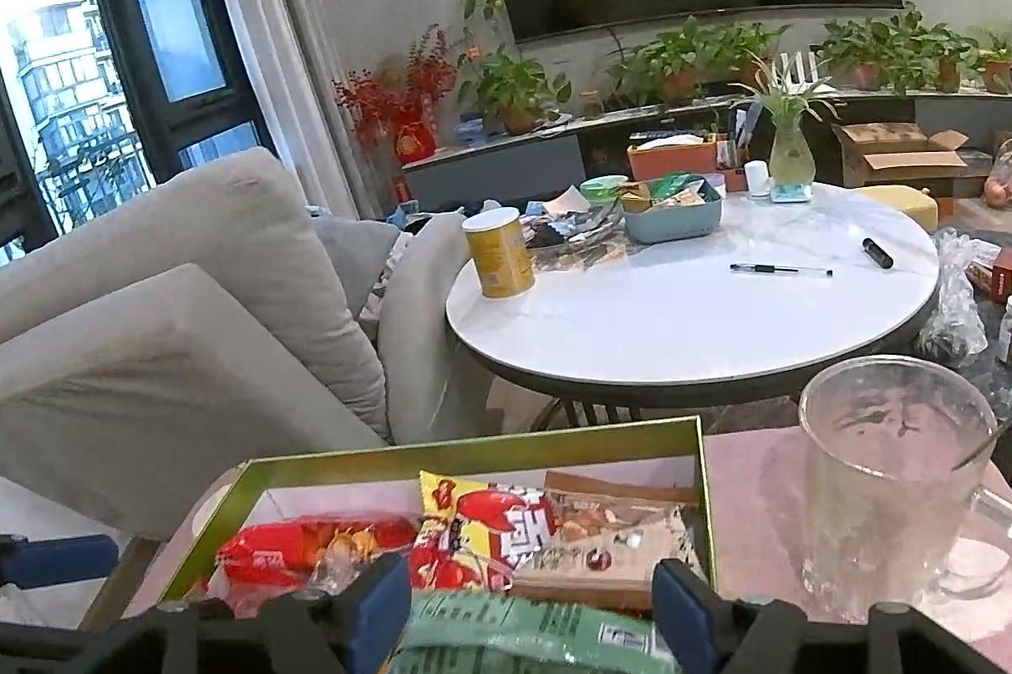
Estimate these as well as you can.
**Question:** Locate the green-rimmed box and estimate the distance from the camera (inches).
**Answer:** <475, 449>, 13.0 in

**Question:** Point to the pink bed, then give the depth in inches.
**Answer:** Not in frame.

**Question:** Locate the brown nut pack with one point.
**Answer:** <608, 541>

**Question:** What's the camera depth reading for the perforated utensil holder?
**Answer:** Can't see any perforated utensil holder.

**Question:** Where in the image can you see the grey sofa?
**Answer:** <149, 349>

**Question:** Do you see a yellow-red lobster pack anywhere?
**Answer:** Yes.

